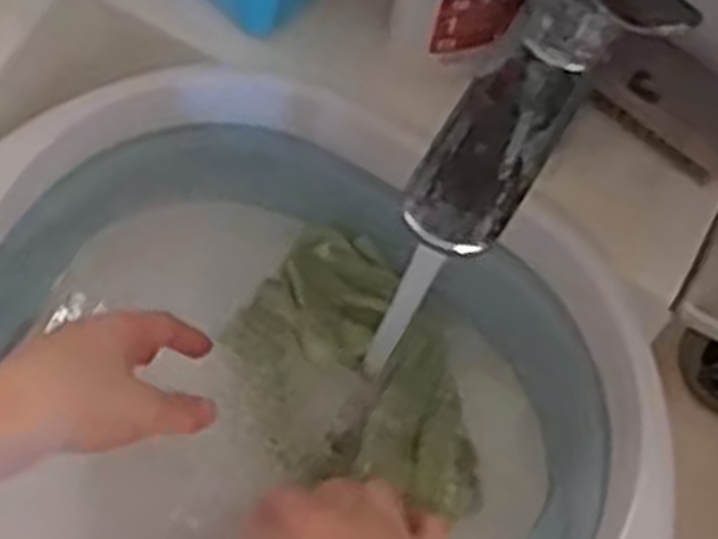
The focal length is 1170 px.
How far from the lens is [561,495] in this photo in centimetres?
58.0

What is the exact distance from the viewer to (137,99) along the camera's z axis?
56.9 centimetres

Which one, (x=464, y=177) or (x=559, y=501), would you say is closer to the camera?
(x=464, y=177)

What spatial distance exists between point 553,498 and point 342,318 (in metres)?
0.13

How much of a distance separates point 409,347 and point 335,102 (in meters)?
0.13

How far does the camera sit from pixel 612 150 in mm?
575

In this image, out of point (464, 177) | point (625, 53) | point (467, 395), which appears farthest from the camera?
point (467, 395)

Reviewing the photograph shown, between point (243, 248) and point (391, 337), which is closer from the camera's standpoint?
point (391, 337)

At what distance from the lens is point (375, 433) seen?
57.4cm

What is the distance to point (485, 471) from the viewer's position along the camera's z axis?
23.76 inches

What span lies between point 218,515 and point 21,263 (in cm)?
15.9

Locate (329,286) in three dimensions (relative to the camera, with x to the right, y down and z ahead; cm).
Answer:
(-1.5, 0.9, 60.6)

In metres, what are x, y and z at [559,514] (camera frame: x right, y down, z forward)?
(0.095, 0.116, 0.573)

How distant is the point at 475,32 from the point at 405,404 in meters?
0.18

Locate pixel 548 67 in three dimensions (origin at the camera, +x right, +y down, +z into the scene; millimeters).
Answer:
(79, -84, 494)

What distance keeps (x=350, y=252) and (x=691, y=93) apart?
0.18 m

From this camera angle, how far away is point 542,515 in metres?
0.58

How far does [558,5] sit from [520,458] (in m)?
0.24

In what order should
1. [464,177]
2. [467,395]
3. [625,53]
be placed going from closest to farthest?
[464,177] → [625,53] → [467,395]

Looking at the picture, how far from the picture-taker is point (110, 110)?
56.2 centimetres

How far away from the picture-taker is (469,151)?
18.27 inches

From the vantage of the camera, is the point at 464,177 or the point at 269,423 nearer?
the point at 464,177

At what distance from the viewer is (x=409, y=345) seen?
1.948 ft
